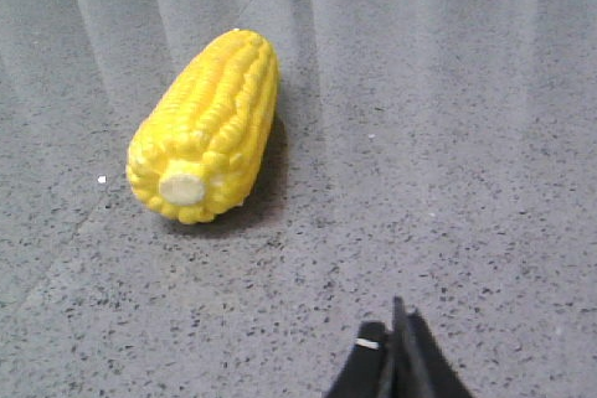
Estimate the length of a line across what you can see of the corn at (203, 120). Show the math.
True span: about 5.4 cm
Opposite edges: (165, 91), (261, 165)
Apparent span = sqrt((261 - 165)^2 + (165 - 91)^2) = 121 px
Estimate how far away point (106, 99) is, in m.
0.374
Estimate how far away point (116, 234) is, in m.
0.253
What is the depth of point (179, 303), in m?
0.217
